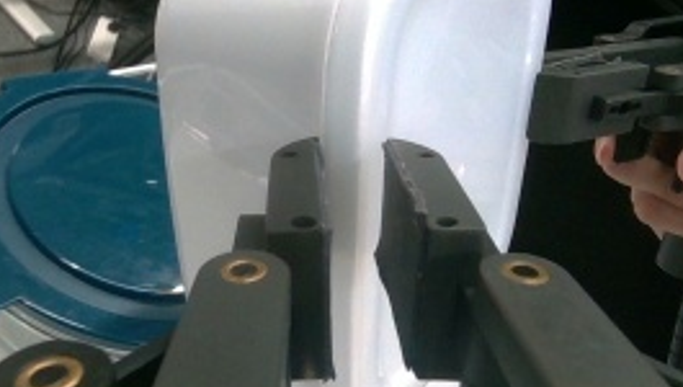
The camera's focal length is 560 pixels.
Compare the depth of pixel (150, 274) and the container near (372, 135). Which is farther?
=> pixel (150, 274)
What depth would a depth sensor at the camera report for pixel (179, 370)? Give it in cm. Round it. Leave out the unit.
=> 6
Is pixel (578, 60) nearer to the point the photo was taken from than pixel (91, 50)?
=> Yes.
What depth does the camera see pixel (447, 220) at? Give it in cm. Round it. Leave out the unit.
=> 9
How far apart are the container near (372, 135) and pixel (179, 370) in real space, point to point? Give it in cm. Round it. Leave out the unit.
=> 8
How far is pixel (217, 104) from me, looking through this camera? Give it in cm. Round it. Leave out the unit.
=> 15
